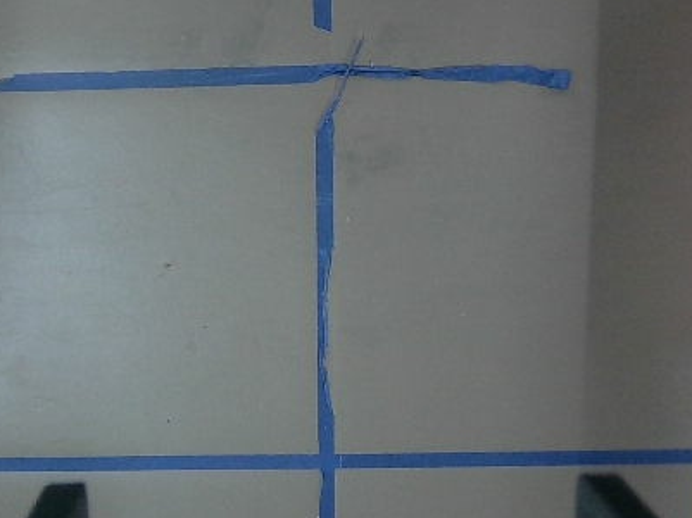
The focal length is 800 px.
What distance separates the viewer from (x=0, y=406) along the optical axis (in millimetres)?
483

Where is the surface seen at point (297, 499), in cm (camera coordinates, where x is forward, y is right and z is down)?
(51.2, -3.1, 15.1)

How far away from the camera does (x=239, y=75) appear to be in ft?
1.427

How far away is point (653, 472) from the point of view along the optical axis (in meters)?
0.521

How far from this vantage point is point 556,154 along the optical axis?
0.460 meters

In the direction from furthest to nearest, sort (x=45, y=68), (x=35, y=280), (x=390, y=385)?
(x=390, y=385), (x=35, y=280), (x=45, y=68)

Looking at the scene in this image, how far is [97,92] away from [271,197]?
0.115m

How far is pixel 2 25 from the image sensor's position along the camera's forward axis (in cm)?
41.8

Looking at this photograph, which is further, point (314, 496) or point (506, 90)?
point (314, 496)

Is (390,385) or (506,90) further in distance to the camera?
(390,385)

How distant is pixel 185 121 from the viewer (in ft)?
1.445

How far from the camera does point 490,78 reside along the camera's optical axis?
1.460 feet

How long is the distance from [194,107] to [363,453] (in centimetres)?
23.5

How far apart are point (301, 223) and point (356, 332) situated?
0.074 metres

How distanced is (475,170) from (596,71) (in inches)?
3.28

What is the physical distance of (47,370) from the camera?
0.478 metres

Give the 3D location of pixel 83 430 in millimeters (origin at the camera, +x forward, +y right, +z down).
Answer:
(490, -162, 107)

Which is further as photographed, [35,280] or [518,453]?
[518,453]

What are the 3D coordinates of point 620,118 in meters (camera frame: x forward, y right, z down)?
(0.456, 0.151, -0.078)

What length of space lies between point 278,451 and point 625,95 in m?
0.290

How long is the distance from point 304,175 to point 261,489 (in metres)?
0.202

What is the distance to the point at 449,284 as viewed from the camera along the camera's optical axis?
0.478 m

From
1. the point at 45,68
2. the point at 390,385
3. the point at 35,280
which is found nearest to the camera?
the point at 45,68
